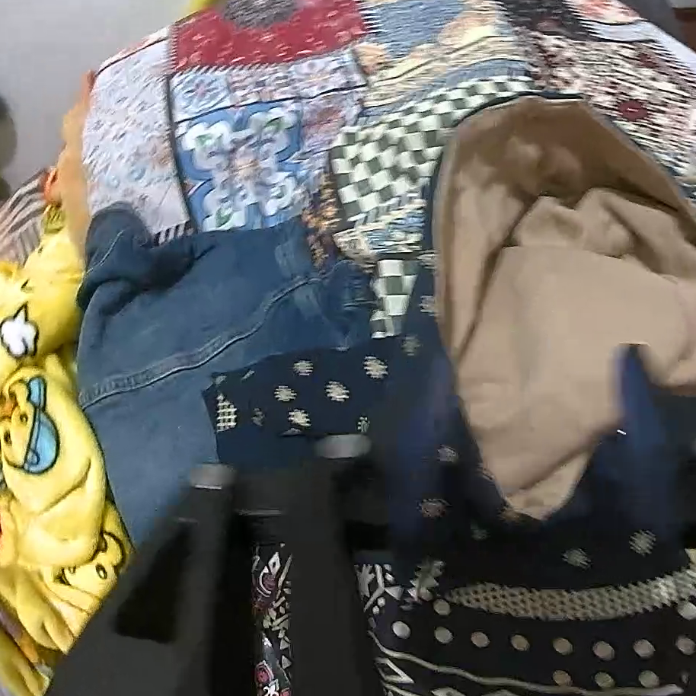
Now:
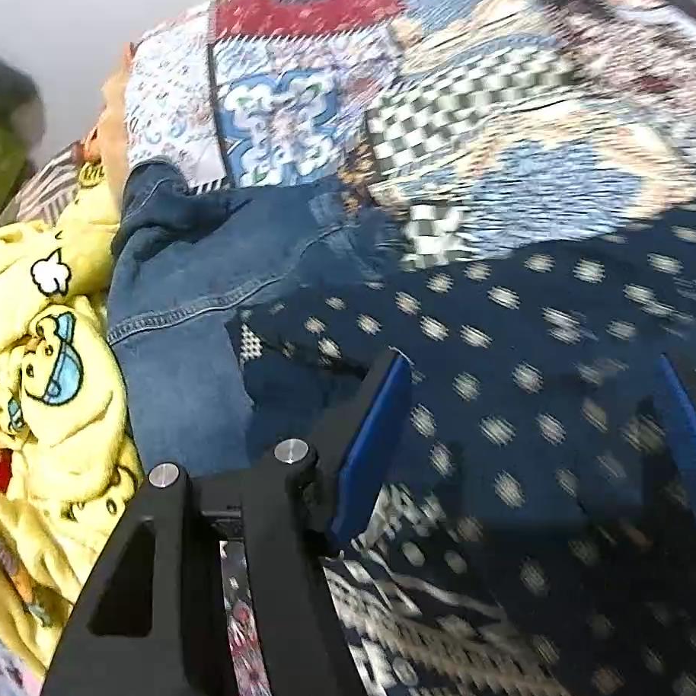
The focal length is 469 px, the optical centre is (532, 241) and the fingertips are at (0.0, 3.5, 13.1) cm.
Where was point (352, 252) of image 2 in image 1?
[319, 311]
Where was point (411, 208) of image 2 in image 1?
[378, 262]
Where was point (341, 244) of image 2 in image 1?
[308, 301]
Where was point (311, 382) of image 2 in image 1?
[285, 449]
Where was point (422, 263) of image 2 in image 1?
[390, 326]
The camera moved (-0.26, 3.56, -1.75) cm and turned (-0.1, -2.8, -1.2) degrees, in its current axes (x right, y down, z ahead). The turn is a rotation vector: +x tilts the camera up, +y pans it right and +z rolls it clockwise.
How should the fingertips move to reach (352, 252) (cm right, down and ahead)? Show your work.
Match in image 1: (319, 311)
Lens distortion: too large to triangulate
Estimated depth: about 32.3 cm
Right of the camera: about -13.1 cm
Down from the camera: about 0.8 cm
Offset = (right, down, depth) - fingertips = (-13.1, 0.8, 32.3) - (0.0, 3.5, 13.1) = (-13.1, -2.7, 19.2) cm
Would the fingertips close on that exact spot? no
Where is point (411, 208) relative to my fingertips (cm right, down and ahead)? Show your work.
Match in image 1: (378, 262)
Lens distortion: small
With the camera's turn undone = (378, 262) rotated by (0.1, 2.8, 1.2) degrees = (403, 258)
Disparity in y = 258 - 208 = 50 px
Pixels from centre = 258 - 241 = 17 px
Depth = (focal length * move down - pixels from centre * move ahead) / disparity = (469 * 3.56 - 17 * (-1.75)) / 50 = (1669.64 - (-29.75)) / 50 = 1699.39 / 50 = 34.0 cm
Right of the camera: about -9.0 cm
Down from the camera: about -2.5 cm
Offset = (right, down, depth) - fingertips = (-9.0, -2.5, 34.0) - (0.0, 3.5, 13.1) = (-9.0, -6.0, 20.9) cm
Would the fingertips close on that exact spot? no
